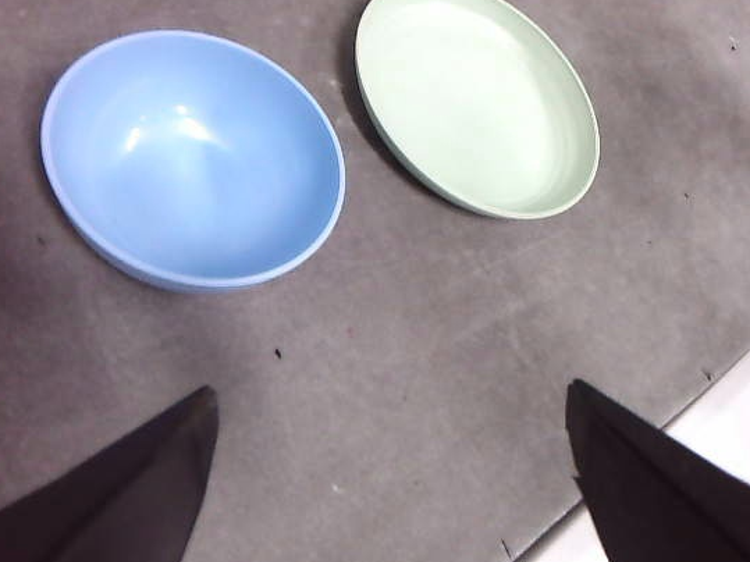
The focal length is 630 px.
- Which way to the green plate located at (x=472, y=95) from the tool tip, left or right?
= right
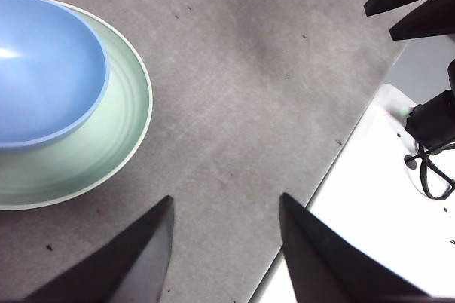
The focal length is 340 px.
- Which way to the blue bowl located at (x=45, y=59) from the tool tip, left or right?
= left
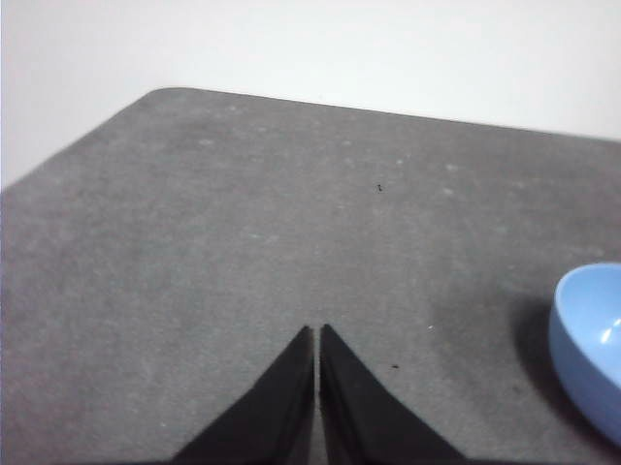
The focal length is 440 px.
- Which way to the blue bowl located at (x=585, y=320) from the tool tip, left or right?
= right
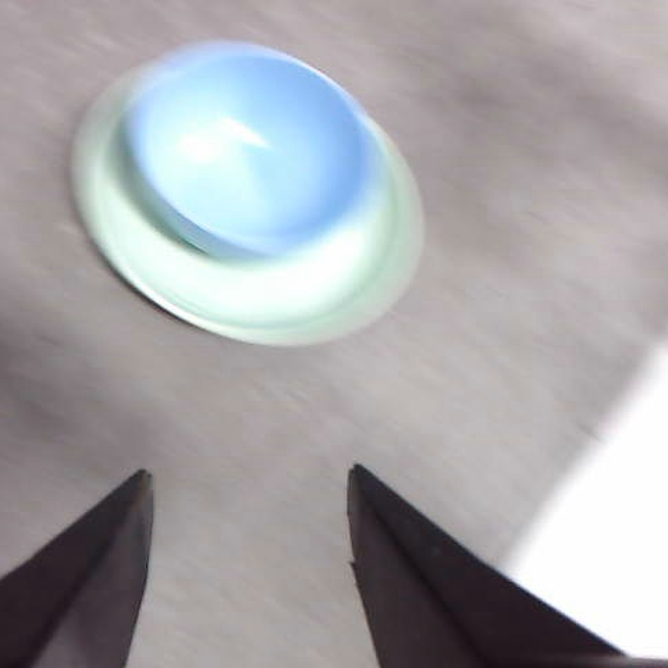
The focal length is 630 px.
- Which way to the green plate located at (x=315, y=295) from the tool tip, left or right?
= right
